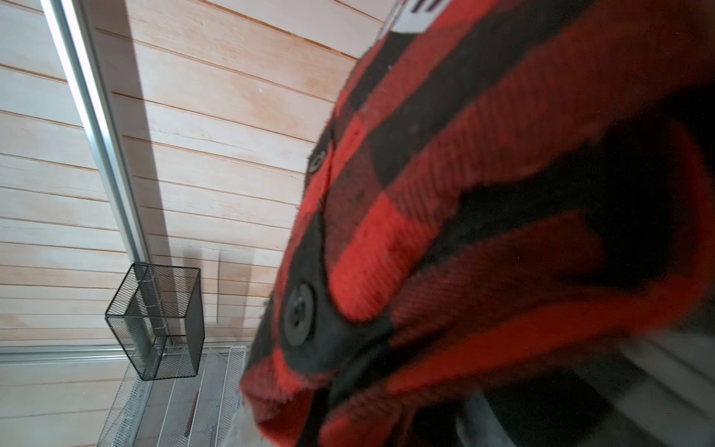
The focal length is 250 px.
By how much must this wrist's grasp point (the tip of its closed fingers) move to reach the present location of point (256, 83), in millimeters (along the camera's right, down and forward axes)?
(-130, -242, 280)

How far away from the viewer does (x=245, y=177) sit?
47.7cm

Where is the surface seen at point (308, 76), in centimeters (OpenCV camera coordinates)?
(-5.2, -20.2, 37.7)

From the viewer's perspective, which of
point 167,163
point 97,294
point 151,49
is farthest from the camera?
point 97,294

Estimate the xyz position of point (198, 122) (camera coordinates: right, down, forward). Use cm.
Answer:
(-23.2, -14.7, 40.1)

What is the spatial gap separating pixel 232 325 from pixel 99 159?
600 millimetres

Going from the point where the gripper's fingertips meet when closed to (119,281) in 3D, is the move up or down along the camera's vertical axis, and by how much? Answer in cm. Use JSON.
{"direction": "down", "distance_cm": 8.9}

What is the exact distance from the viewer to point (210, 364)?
77.8cm

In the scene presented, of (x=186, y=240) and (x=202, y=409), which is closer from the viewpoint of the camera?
(x=186, y=240)

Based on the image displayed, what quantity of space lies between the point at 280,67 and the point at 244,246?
377 mm

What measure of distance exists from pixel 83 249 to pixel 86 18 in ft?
1.456

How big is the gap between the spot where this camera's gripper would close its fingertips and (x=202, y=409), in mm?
864

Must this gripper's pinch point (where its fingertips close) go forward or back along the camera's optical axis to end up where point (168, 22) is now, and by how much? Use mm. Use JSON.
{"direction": "forward", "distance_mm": 222}

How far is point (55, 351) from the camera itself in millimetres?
733

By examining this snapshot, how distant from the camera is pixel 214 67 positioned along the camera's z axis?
356 mm

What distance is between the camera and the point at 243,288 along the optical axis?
0.698m

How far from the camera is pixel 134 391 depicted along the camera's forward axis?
27.11 inches

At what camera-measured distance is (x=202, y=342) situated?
2.174 feet

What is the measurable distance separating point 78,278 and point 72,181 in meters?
0.281

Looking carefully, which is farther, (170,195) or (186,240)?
(186,240)

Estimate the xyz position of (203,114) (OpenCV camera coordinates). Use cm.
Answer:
(-22.0, -15.6, 39.4)

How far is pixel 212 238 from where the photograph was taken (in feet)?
1.846

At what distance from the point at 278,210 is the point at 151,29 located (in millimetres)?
319

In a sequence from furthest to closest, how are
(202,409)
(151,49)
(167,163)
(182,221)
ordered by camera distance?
(202,409) > (182,221) > (167,163) > (151,49)

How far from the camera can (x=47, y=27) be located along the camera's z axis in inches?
12.06

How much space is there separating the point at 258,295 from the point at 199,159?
1.368 feet
